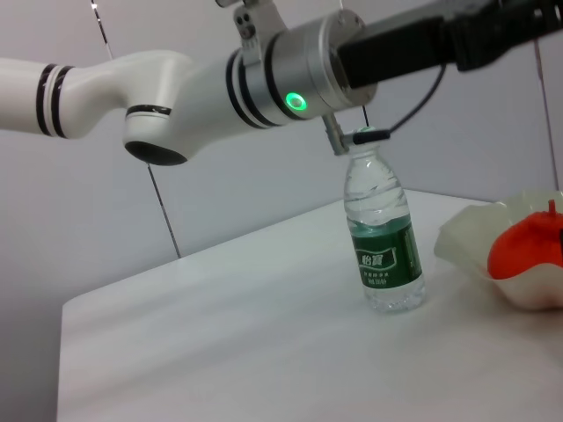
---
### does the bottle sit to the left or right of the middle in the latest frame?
Right

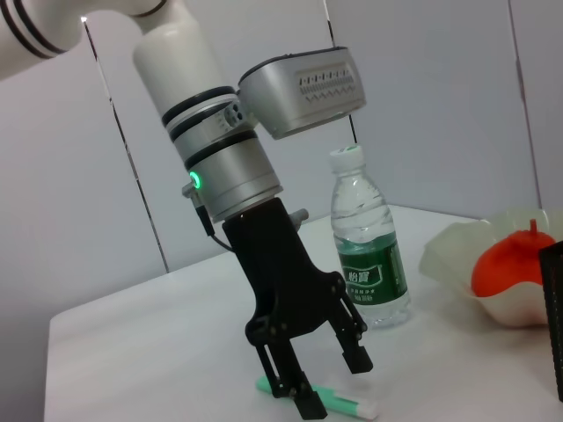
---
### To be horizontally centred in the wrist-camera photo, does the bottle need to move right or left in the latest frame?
Left

